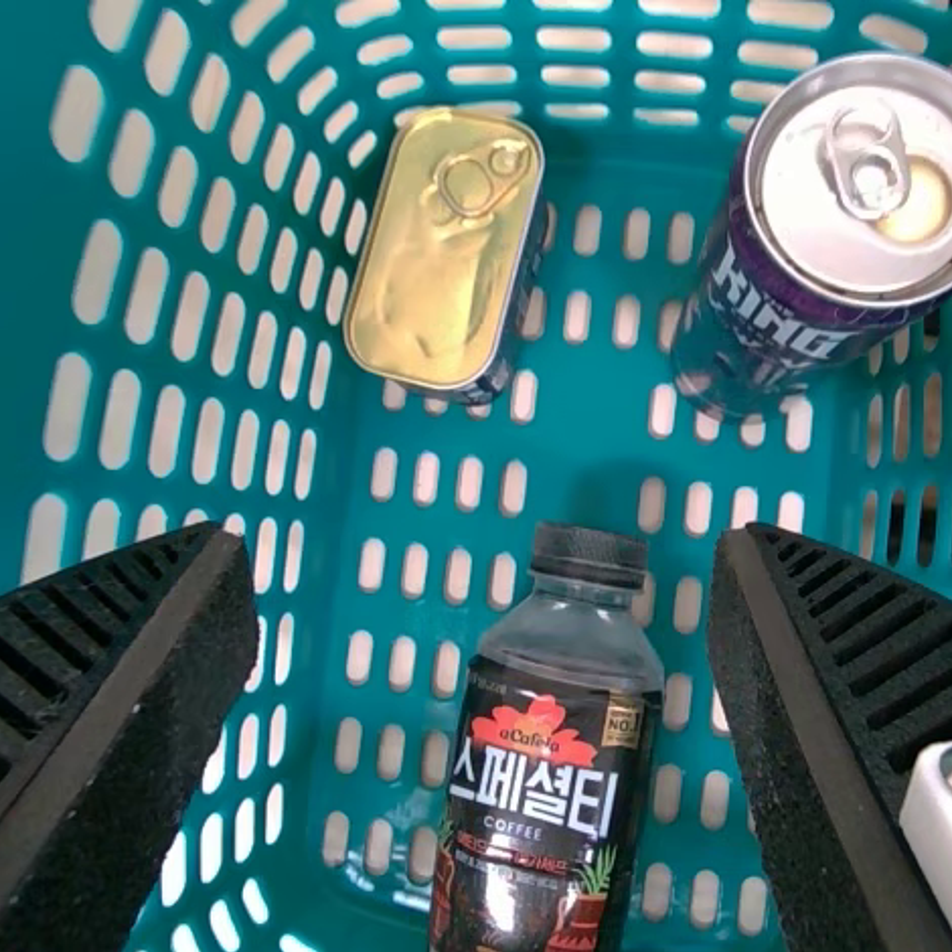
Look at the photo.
**Determine the length of the gold-lidded tin.**
105 mm

**Please work out how wide the gold-lidded tin is.**
56 mm

**In this image, which is closer: the coffee bottle or the dark purple drink can?**
the dark purple drink can

**What's the depth to the gold-lidded tin?**
280 mm

